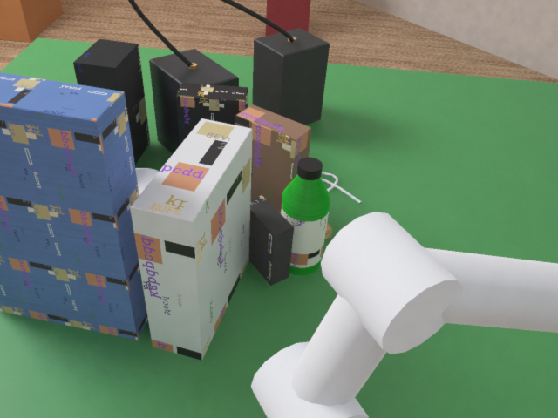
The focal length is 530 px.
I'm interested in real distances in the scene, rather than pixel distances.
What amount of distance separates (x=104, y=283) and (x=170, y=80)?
37.3 centimetres

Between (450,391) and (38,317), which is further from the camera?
(38,317)

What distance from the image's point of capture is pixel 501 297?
0.331m

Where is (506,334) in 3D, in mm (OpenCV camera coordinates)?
(283, 157, 654)

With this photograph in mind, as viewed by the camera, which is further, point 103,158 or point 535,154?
point 535,154

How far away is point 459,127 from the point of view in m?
1.043

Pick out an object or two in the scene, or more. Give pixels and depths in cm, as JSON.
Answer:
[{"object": "bottle", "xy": [307, 215], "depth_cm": 64.4}, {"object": "box", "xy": [194, 235], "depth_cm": 47.9}]

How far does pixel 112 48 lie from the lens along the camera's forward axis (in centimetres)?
80.3

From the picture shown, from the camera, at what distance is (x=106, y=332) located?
0.620m

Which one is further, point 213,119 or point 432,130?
point 432,130

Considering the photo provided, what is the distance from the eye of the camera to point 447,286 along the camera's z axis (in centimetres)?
30.8

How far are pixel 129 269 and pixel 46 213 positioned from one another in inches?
3.92

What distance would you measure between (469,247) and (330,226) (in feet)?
0.675

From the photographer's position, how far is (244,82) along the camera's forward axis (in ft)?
3.743

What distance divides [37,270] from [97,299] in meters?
0.071

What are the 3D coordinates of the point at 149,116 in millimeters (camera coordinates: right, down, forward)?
(-248, -178, 1009)

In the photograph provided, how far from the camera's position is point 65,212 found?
1.655ft

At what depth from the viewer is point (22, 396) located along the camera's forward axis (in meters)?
0.556
